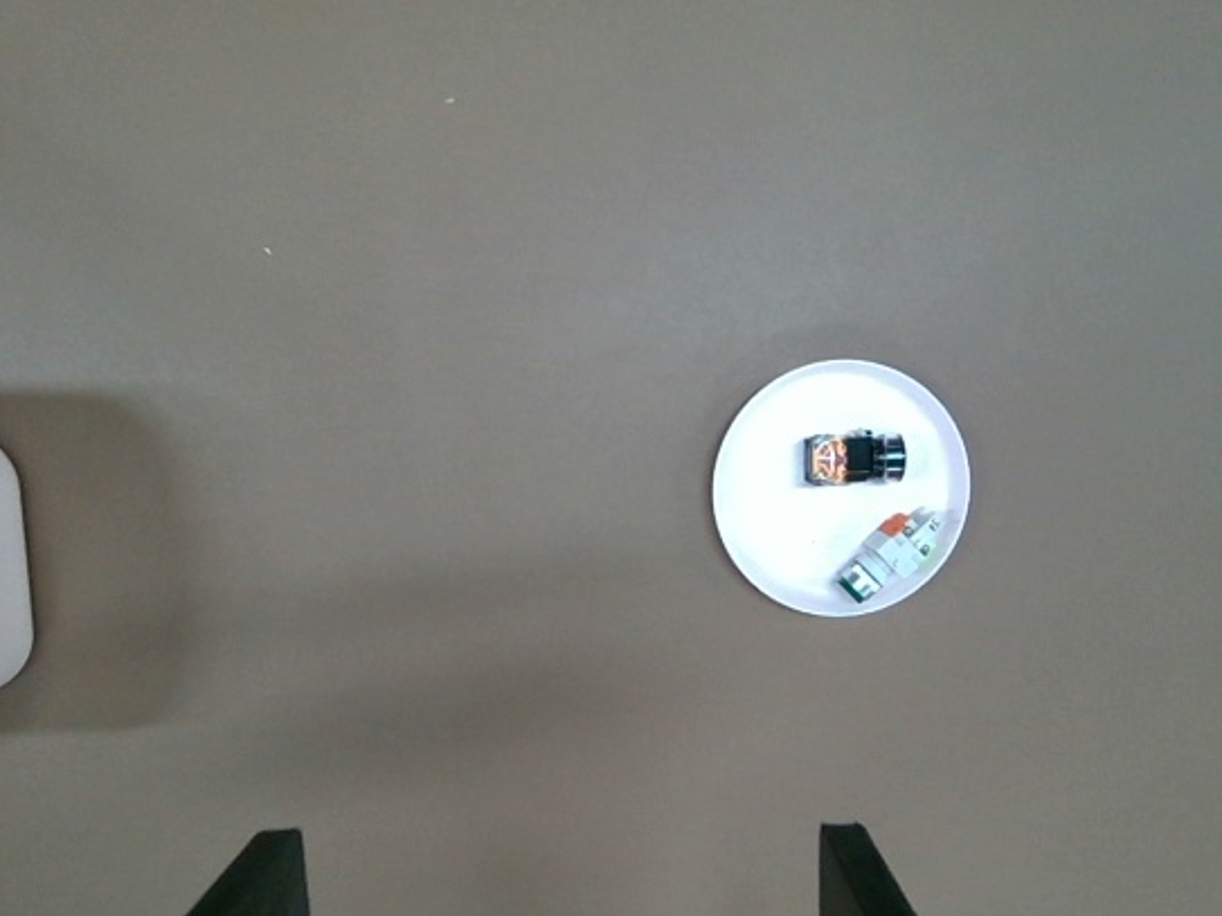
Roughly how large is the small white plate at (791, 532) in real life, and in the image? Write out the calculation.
Actual size ≈ 18.4 cm
Edges: (841, 361), (841, 615)
Apparent size = 615 − 361 = 254 px
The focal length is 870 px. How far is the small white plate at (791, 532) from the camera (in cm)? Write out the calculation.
Distance = focal length × actual size / apparent size = 870 × 18.4 / 254 = 63.0 cm
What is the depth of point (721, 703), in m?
0.663
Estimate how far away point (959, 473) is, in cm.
63.0
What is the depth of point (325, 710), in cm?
66.2
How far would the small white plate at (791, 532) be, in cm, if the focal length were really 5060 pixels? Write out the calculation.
Distance = focal length × actual size / apparent size = 5060 × 18.4 / 254 = 366.6 cm
